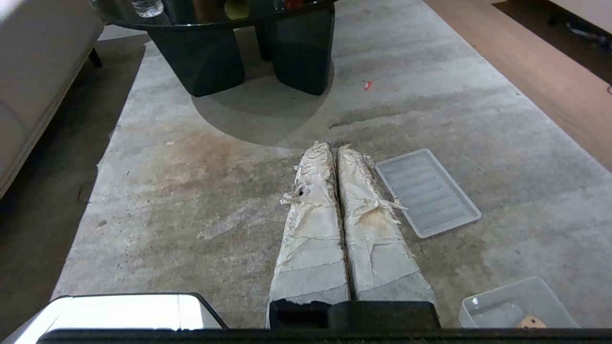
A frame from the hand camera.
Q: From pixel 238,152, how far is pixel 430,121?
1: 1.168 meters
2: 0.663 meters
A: 2
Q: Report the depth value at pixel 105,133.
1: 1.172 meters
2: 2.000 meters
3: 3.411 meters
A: 1
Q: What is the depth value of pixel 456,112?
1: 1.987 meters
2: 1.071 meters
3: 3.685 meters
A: 2
